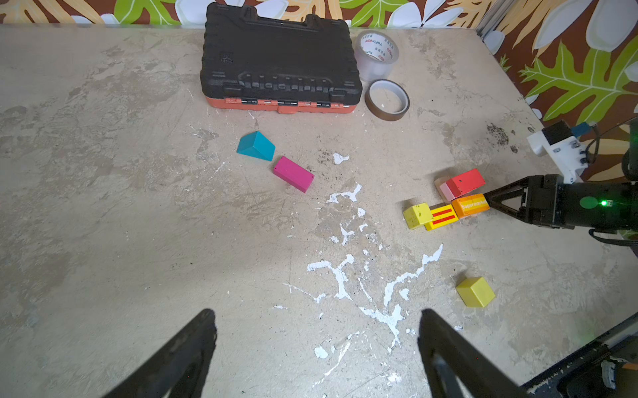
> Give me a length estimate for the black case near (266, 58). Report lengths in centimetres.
25.6 cm
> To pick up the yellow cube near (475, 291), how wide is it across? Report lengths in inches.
1.7 in
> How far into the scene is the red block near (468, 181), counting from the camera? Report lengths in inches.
14.7 in
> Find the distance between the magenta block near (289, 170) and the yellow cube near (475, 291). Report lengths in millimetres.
321 mm
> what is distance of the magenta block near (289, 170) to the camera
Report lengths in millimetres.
352 mm
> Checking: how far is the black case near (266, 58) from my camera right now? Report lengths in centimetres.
37.2 cm
